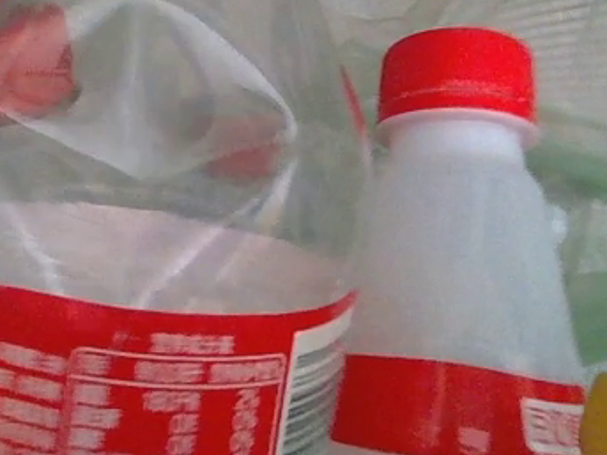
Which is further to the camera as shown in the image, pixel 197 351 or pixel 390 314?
pixel 390 314

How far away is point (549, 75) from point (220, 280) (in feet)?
0.332

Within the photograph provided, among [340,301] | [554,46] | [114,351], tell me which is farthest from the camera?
[554,46]

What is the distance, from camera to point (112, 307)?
0.073 metres

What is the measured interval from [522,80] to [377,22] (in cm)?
3.4

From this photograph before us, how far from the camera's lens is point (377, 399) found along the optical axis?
114 mm

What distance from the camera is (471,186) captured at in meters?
0.124

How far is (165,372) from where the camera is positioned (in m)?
0.074

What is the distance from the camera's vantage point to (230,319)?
0.078 meters

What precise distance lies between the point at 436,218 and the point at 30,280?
72 millimetres

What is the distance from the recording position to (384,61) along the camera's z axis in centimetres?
14.2

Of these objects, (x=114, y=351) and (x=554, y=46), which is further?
(x=554, y=46)

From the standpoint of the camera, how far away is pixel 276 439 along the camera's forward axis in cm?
8.4

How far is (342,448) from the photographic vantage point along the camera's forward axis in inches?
4.50

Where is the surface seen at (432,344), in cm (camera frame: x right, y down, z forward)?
(2.0, 1.8, 11.4)

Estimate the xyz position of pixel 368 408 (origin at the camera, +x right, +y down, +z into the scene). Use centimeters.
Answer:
(1.0, 2.8, 11.4)

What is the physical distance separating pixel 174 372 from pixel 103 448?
0.010 m

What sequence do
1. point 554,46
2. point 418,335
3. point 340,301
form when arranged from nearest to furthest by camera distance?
point 340,301 < point 418,335 < point 554,46

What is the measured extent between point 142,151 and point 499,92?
0.248 feet

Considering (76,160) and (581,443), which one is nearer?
(76,160)

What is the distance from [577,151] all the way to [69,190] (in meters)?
0.117

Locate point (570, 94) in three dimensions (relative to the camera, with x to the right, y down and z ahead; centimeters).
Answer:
(5.6, -2.8, 15.1)

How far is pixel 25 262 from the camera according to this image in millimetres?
73
